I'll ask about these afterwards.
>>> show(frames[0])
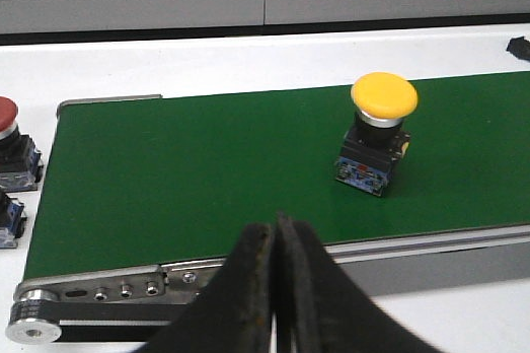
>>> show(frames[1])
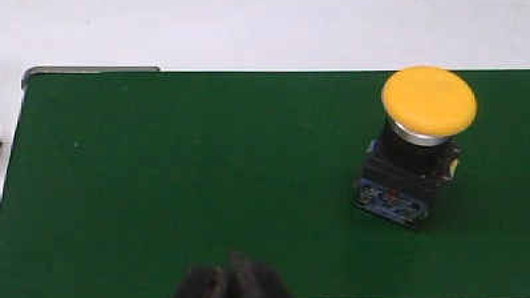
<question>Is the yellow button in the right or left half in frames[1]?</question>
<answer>Right.</answer>
